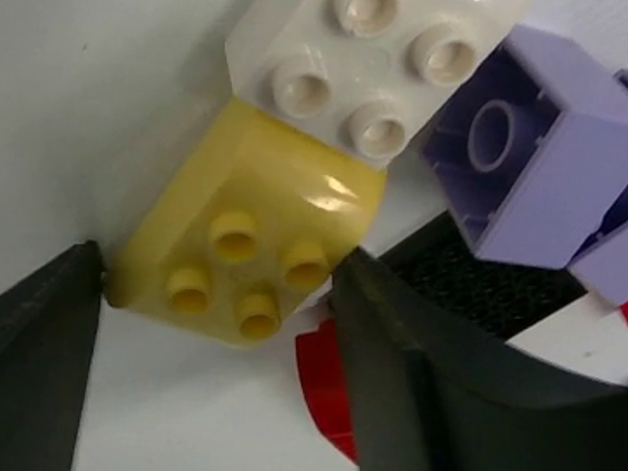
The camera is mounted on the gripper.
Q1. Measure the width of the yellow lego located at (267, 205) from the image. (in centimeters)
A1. about 3.5 centimeters

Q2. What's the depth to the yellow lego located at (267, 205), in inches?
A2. about 4.8 inches

